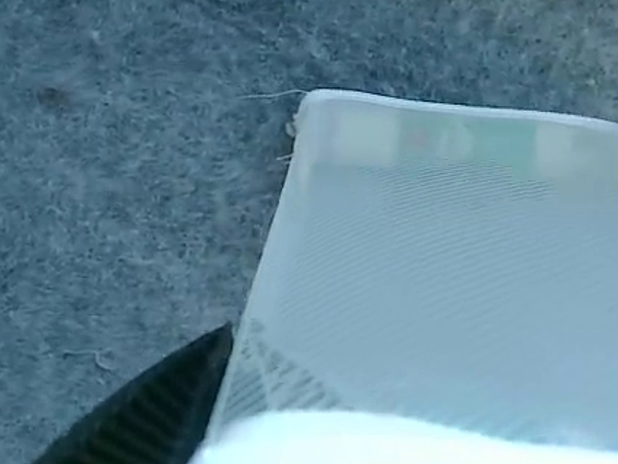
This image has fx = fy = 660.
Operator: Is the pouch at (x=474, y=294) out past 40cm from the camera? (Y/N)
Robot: N.
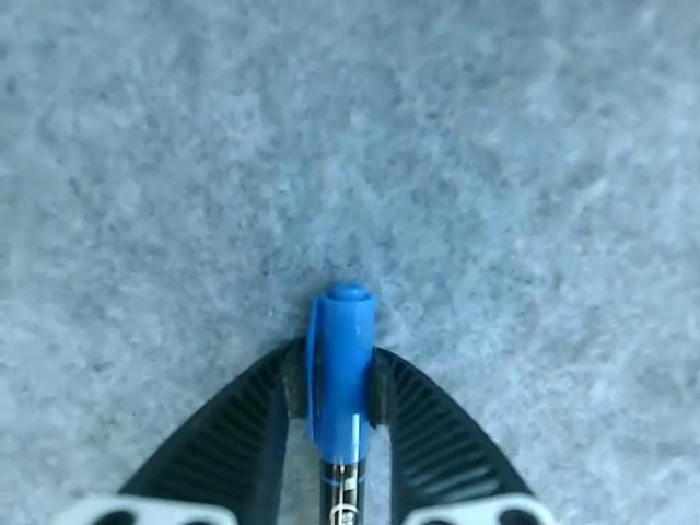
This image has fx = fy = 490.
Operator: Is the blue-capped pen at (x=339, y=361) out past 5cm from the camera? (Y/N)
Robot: Y.
